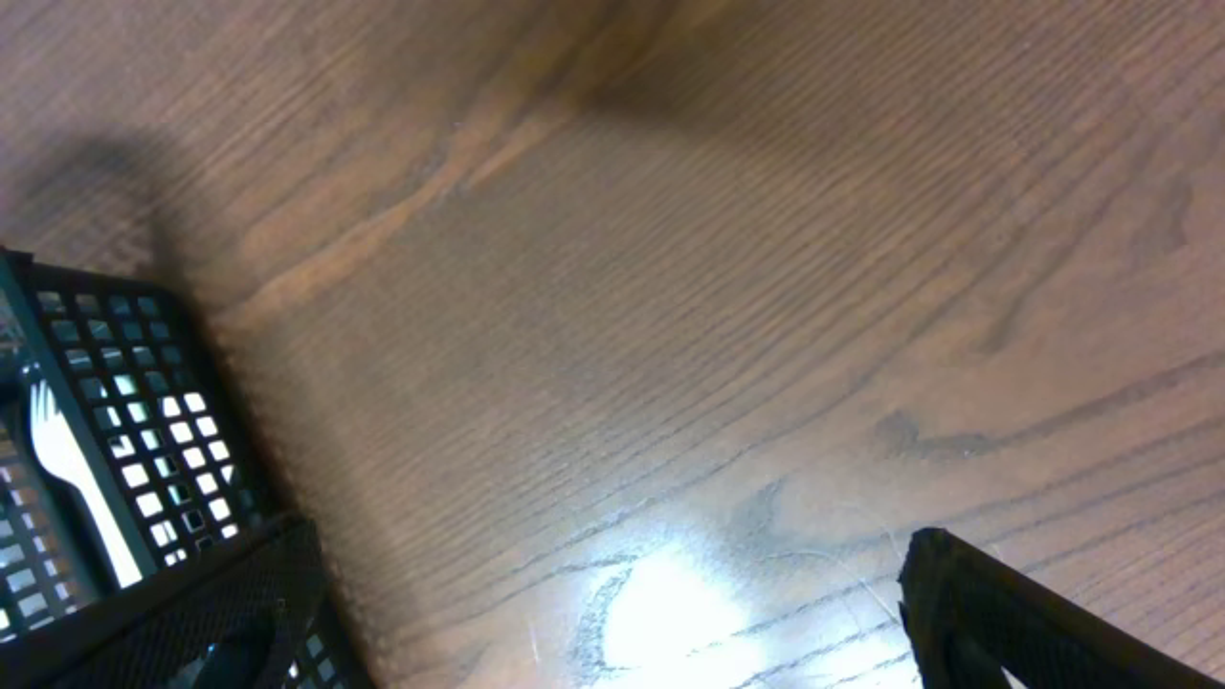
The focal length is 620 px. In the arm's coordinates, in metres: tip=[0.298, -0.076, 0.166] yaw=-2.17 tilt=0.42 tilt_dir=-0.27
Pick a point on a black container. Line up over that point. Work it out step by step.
Black container: pixel (100, 335)
Going straight down, the gripper lands at: (665, 408)
Error right in the picture ≈ -0.223 m
Error up in the picture ≈ 0.031 m
Picture right, in the arm's axes = (cos(yaw), sin(yaw)) = (cos(-2.17), sin(-2.17)) = (-0.564, -0.826)
Picture up, in the arm's axes = (-sin(yaw), cos(yaw)) = (0.826, -0.564)
Move = error right × picture right + error up × picture up = -0.223 × (-0.564, -0.826) + 0.031 × (0.826, -0.564) = (0.151, 0.167) m
Target = tip + move = (0.298, -0.076) + (0.151, 0.167) = (0.449, 0.091) m
Distance to move = √(0.151² + 0.167²) = 0.225 m
Lined up before the move (within 0.02 m)? 0.225 ≥ 0.02, so no
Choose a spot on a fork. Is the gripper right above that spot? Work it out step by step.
Fork: pixel (58, 450)
Going straight down, the gripper lands at: (665, 408)
Error right in the picture ≈ -0.298 m
Error up in the picture ≈ -0.028 m
Picture right, in the arm's axes = (cos(yaw), sin(yaw)) = (cos(-2.17), sin(-2.17)) = (-0.564, -0.826)
Picture up, in the arm's axes = (-sin(yaw), cos(yaw)) = (0.826, -0.564)
Move = error right × picture right + error up × picture up = -0.298 × (-0.564, -0.826) + (-0.028) × (0.826, -0.564) = (0.145, 0.262) m
Target = tip + move = (0.298, -0.076) + (0.145, 0.262) = (0.443, 0.186) m
Distance to move = √(0.145² + 0.262²) = 0.299 m
Lined up (within 0.02 m)? 0.299 ≥ 0.02, so no
